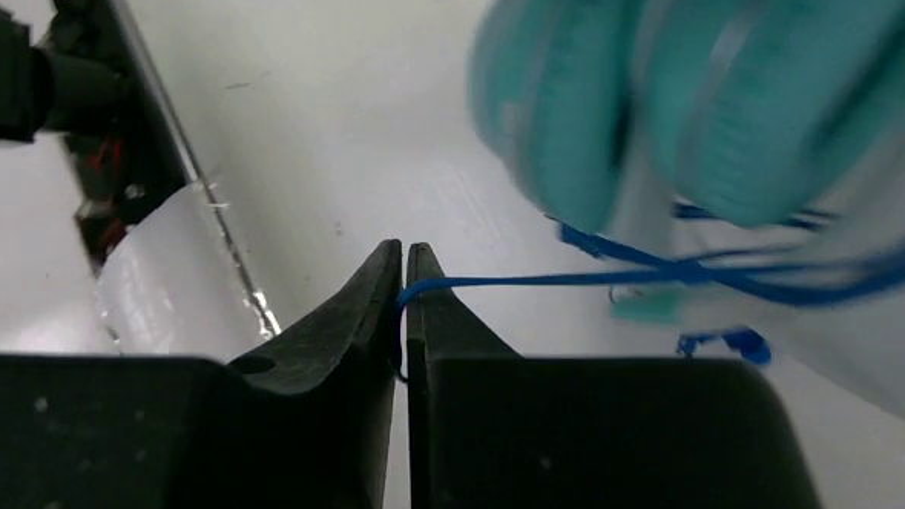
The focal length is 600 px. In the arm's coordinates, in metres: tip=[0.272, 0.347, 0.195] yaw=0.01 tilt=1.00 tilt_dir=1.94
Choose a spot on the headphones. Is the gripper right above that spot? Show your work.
Headphones: pixel (740, 34)
Spot straight below the gripper: (583, 227)
Offset right in the picture ≈ 0.074 m
Offset up in the picture ≈ 0.044 m
Picture right, in the arm's axes = (cos(yaw), sin(yaw)) = (cos(0.01), sin(0.01)) = (1.000, 0.010)
Picture up, in the arm's axes = (-sin(yaw), cos(yaw)) = (-0.010, 1.000)
Move = offset right × picture right + offset up × picture up = 0.074 × (1.000, 0.010) + 0.044 × (-0.010, 1.000) = (0.074, 0.045) m
Target = tip + move = (0.272, 0.347) + (0.074, 0.045) = (0.346, 0.392) m
Distance to move = √(0.074² + 0.045²) = 0.087 m
Lined up (within 0.02 m)? 0.087 ≥ 0.02, so no
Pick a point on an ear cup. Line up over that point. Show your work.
Ear cup: pixel (776, 74)
Spot straight below the gripper: (583, 227)
Offset right in the picture ≈ 0.080 m
Offset up in the picture ≈ 0.036 m
Picture right, in the arm's axes = (cos(yaw), sin(yaw)) = (cos(0.01), sin(0.01)) = (1.000, 0.010)
Picture up, in the arm's axes = (-sin(yaw), cos(yaw)) = (-0.010, 1.000)
Move = offset right × picture right + offset up × picture up = 0.080 × (1.000, 0.010) + 0.036 × (-0.010, 1.000) = (0.080, 0.037) m
Target = tip + move = (0.272, 0.347) + (0.080, 0.037) = (0.352, 0.384) m
Distance to move = √(0.080² + 0.037²) = 0.088 m
Already lined up (within 0.02 m)? 0.088 ≥ 0.02, so no
